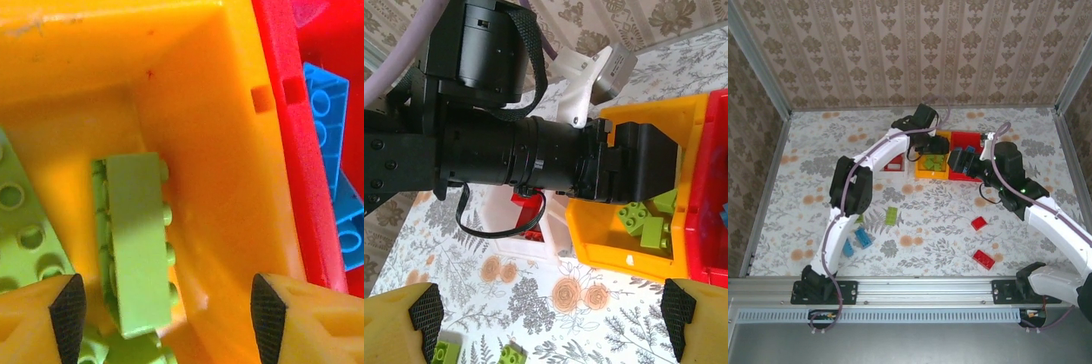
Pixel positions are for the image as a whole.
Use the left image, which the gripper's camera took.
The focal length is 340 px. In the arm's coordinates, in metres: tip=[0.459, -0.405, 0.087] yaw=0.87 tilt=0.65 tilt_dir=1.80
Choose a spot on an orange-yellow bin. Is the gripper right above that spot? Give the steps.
Orange-yellow bin: at (211, 62)
Going straight down, the gripper lands at: (135, 269)
Gap right in the picture ≈ 0.011 m
Gap up in the picture ≈ 0.063 m
Picture right, in the arm's axes = (cos(yaw), sin(yaw)) = (cos(0.87), sin(0.87)) = (0.645, 0.764)
Picture up, in the arm's axes = (-sin(yaw), cos(yaw)) = (-0.764, 0.645)
Move = gap right * picture right + gap up * picture up = 0.011 * (0.645, 0.764) + 0.063 * (-0.764, 0.645) = (-0.041, 0.049) m
New position = tip + move = (0.459, -0.405) + (-0.041, 0.049) = (0.418, -0.356) m
Length of the move = sqrt((-0.041)^2 + 0.049^2) = 0.064 m
Lined up (within 0.02 m)? 0.064 >= 0.02, so no
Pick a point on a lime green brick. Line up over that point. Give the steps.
Lime green brick: at (137, 236)
Going straight down, the gripper lands at: (135, 269)
Gap right in the picture ≈ 0.001 m
Gap up in the picture ≈ 0.011 m
Picture right, in the arm's axes = (cos(yaw), sin(yaw)) = (cos(0.87), sin(0.87)) = (0.645, 0.764)
Picture up, in the arm's axes = (-sin(yaw), cos(yaw)) = (-0.764, 0.645)
Move = gap right * picture right + gap up * picture up = 0.001 * (0.645, 0.764) + 0.011 * (-0.764, 0.645) = (-0.008, 0.008) m
New position = tip + move = (0.459, -0.405) + (-0.008, 0.008) = (0.451, -0.397) m
Length of the move = sqrt((-0.008)^2 + 0.008^2) = 0.011 m
Lined up already (within 0.02 m)? 0.011 < 0.02, so yes
